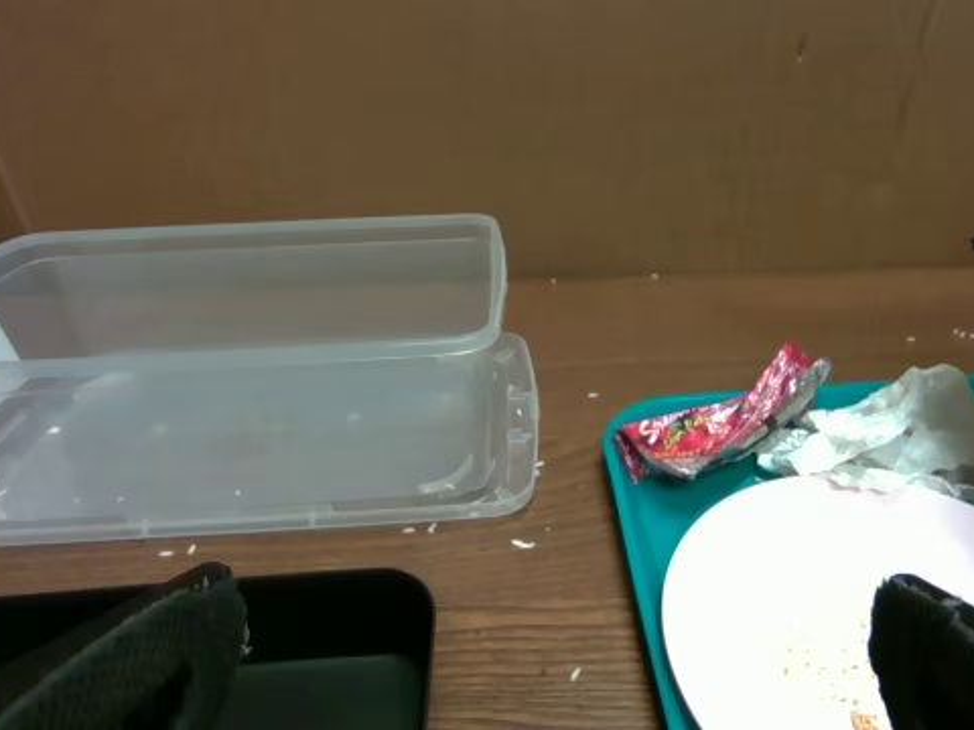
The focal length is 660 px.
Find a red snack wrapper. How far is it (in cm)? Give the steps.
Location: (676, 445)
Edges: (628, 470), (828, 367)
Size in the image = √((828 − 628)² + (470 − 367)²) = 225 px
Real size ≈ 13.4 cm
Depth = focal length × real size ÷ size in the image = 660 × 13.4 ÷ 225 = 39.3 cm
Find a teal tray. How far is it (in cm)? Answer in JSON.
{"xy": [660, 503], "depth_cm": 34.8}
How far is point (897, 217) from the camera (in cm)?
60.7
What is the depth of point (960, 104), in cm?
55.8
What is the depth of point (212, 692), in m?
0.087
